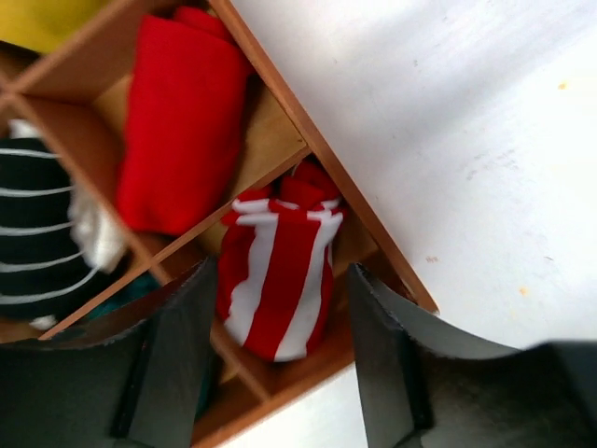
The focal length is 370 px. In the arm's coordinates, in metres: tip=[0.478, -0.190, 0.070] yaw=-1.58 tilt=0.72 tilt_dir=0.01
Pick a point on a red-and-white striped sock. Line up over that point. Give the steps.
Red-and-white striped sock: at (276, 299)
Spot straight below the gripper: (283, 267)
Gap right in the picture ≈ -0.003 m
Gap up in the picture ≈ -0.016 m
Picture right, in the arm's axes = (cos(yaw), sin(yaw)) = (cos(-1.58), sin(-1.58)) = (-0.009, -1.000)
Picture up, in the arm's axes = (-sin(yaw), cos(yaw)) = (1.000, -0.009)
Move = gap right × picture right + gap up × picture up = -0.003 × (-0.009, -1.000) + (-0.016) × (1.000, -0.009) = (-0.016, 0.003) m
New position = tip + move = (0.478, -0.190) + (-0.016, 0.003) = (0.462, -0.187) m
Distance to move = √((-0.016)² + 0.003²) = 0.016 m
Already lined up (within 0.02 m)? 0.016 < 0.02, so yes
